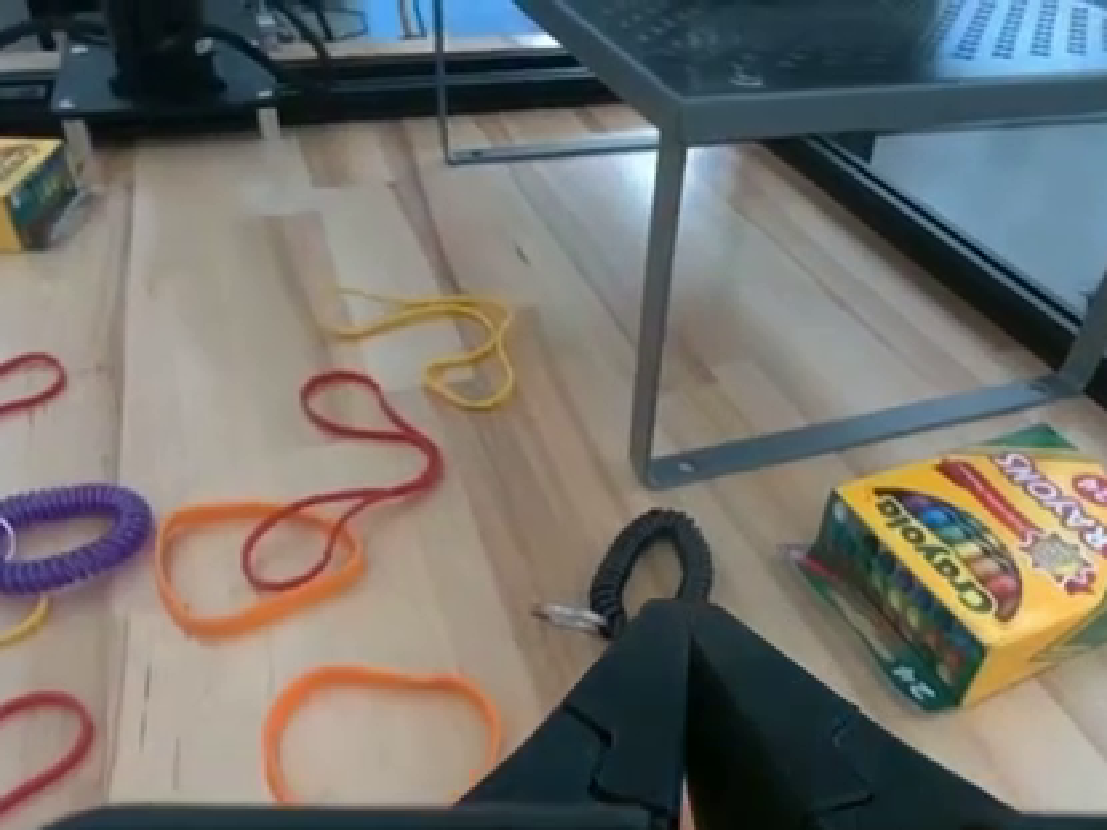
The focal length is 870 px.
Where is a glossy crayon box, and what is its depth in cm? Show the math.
Pixel: (988, 559)
Endpoints: (955, 452), (1050, 664)
Size in the image = √((1050 − 955)² + (664 − 452)²) = 232 px
True size ≈ 7.5 cm
Distance from the camera = focal length × true size / size in the image = 870 × 7.5 / 232 = 28.1 cm
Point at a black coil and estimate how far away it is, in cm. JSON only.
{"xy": [668, 529], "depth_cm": 28.9}
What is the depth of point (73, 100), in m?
0.501
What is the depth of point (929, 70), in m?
0.256
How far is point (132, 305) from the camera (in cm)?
38.3
